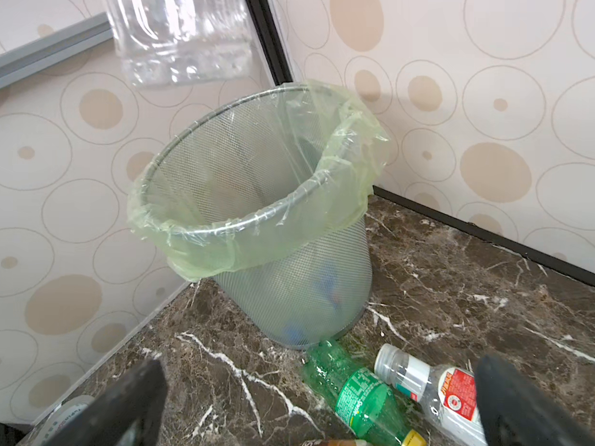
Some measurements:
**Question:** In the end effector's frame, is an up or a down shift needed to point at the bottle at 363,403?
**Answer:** down

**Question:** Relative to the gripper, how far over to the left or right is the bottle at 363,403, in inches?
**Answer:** right by 1.9 inches

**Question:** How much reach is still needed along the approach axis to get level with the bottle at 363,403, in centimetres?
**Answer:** 16.1 centimetres

